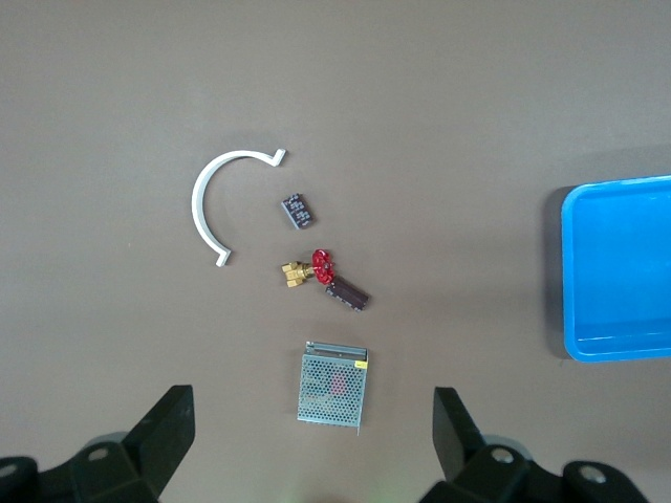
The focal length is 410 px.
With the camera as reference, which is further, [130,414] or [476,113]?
[130,414]

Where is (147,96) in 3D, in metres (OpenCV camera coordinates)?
(-0.286, -0.238, 0.603)

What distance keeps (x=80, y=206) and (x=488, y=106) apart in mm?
639

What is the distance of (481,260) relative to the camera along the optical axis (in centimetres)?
61.5

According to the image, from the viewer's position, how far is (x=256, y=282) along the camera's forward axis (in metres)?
0.640

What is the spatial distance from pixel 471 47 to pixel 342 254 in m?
0.348

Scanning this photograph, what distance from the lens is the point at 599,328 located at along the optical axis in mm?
619

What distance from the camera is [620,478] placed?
3.74 inches

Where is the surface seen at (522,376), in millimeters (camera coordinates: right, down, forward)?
(291, 191, 640)

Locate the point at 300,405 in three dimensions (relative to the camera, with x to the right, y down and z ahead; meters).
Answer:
(-0.061, 0.235, 0.639)

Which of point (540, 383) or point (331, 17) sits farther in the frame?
point (540, 383)

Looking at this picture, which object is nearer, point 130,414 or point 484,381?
point 484,381

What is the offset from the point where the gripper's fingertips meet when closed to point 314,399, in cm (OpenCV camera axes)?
(-2.9, 16.3, 47.1)

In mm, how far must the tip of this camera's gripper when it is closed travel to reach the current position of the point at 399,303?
480

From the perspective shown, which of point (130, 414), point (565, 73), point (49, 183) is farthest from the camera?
point (130, 414)

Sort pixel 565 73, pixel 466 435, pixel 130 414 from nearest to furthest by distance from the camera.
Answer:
pixel 466 435
pixel 565 73
pixel 130 414

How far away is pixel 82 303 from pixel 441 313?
58.1 cm

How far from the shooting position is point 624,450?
0.650 metres

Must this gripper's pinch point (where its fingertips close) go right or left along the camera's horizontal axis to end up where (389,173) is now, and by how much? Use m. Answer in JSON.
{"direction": "right", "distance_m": 0.085}

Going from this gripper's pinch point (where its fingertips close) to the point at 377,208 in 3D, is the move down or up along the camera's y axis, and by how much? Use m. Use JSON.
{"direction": "up", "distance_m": 0.134}

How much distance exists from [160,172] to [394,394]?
507 millimetres

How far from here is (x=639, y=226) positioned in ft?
1.941

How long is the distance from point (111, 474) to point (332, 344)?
0.562 m

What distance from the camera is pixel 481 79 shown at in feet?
1.886

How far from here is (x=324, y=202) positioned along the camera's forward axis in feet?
2.016

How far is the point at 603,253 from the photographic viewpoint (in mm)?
600

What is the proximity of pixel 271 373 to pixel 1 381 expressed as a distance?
1.530 feet
